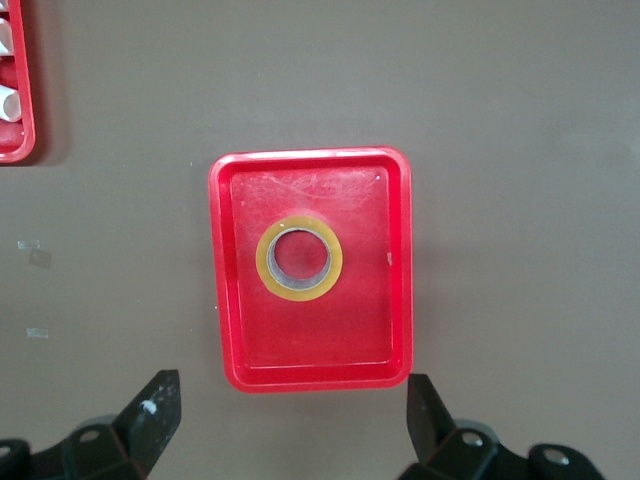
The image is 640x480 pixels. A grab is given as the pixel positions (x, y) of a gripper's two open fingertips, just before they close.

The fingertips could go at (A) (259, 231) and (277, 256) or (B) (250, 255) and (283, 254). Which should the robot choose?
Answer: B

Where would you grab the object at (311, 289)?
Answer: [[254, 238], [283, 248]]

